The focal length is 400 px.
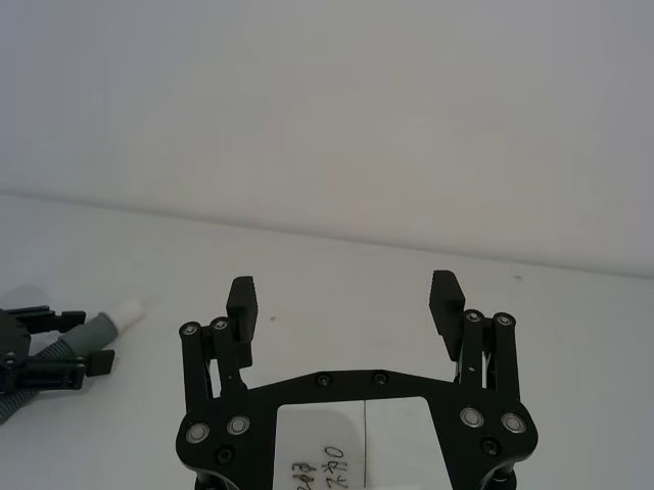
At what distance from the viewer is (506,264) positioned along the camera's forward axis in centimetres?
44.9

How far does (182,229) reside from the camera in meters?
0.481

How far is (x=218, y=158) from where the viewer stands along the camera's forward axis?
18.27 inches

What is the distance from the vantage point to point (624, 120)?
0.365 meters

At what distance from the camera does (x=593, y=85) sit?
1.159 ft

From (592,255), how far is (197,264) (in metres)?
0.431

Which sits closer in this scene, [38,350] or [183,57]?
[38,350]

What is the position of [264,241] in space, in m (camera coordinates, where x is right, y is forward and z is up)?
(-0.075, 0.465, 0.004)

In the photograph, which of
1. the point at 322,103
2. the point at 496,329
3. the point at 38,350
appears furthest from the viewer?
the point at 322,103

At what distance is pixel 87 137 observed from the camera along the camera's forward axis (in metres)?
0.478

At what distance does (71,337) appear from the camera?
0.992 ft

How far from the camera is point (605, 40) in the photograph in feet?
1.096

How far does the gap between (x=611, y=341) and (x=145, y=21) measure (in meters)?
0.538

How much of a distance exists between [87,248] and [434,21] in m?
0.420

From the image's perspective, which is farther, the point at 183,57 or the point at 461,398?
the point at 183,57

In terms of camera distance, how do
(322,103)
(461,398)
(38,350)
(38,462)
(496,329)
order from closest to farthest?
1. (461,398)
2. (496,329)
3. (38,462)
4. (38,350)
5. (322,103)

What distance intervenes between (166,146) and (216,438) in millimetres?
431

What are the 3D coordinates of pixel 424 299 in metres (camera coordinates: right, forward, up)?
(0.094, 0.394, -0.054)

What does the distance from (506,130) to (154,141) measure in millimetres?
384

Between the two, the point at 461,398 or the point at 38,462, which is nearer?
the point at 461,398

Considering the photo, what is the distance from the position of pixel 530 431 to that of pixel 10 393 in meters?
0.312

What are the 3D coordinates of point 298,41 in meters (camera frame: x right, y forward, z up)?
(-0.029, 0.378, 0.193)

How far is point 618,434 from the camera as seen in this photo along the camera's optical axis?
0.285 metres
